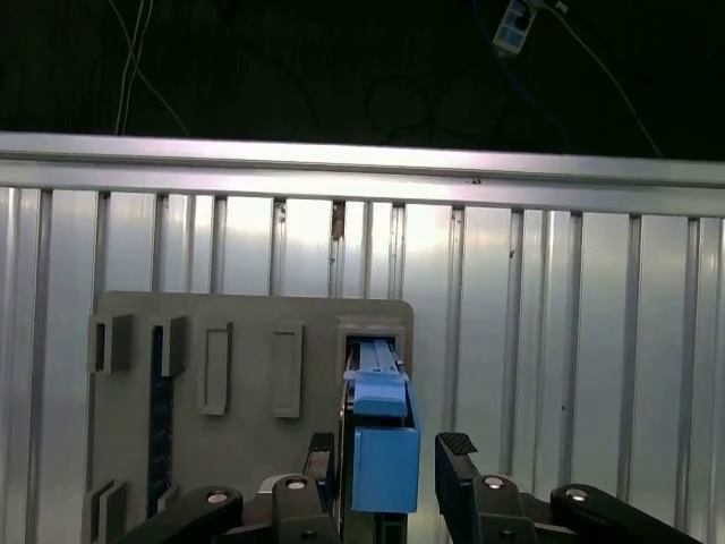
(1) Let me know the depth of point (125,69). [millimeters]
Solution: 1156 mm
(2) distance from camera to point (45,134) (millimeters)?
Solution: 303 mm
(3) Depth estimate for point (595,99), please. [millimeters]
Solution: 1127 mm
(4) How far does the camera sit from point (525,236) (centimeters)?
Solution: 30.1 cm
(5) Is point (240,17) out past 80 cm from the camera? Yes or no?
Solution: Yes
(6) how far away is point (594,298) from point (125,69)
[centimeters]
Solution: 127.5 cm
